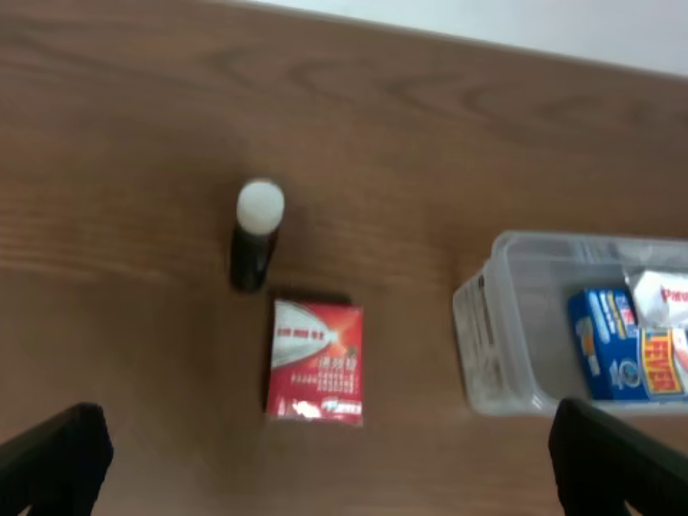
Comparing the surface at (29, 275) and the surface at (661, 25), the more distant object is the surface at (661, 25).
Comparing the surface at (218, 410) and the surface at (15, 88), the more distant object is the surface at (15, 88).
Comparing the surface at (406, 460) and the surface at (275, 148), the more distant object is the surface at (275, 148).
Measured from the camera, the surface at (423, 485) is 36 cm away.
Between the surface at (275, 148) and the surface at (423, 485), the distance is 32 cm.
